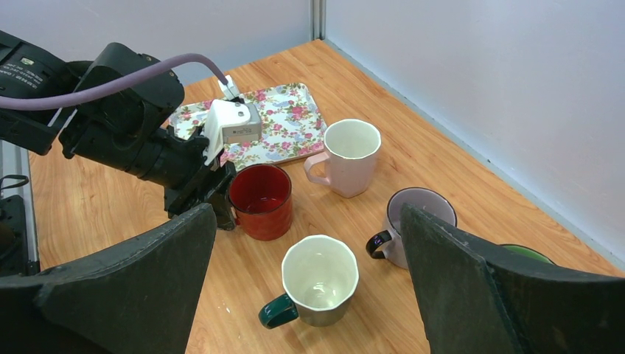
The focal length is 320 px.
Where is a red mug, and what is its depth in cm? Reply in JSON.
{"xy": [259, 193], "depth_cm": 50.7}
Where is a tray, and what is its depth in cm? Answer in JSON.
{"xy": [293, 123], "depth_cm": 64.3}
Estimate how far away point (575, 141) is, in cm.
45.2
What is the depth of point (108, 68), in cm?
23.9
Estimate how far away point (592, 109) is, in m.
0.418
